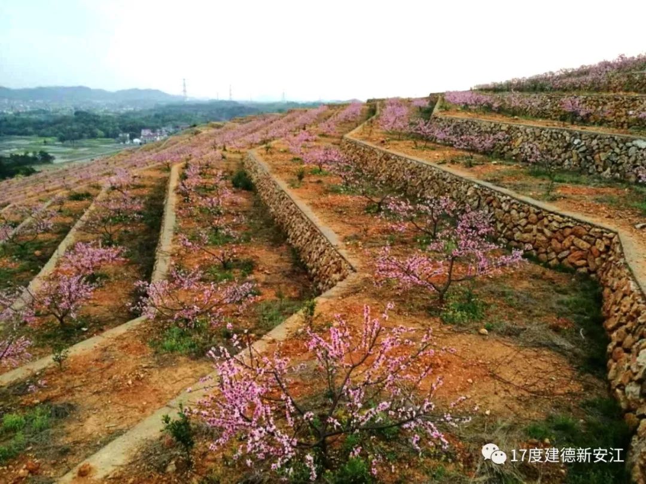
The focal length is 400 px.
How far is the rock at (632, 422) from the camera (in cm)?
523.6
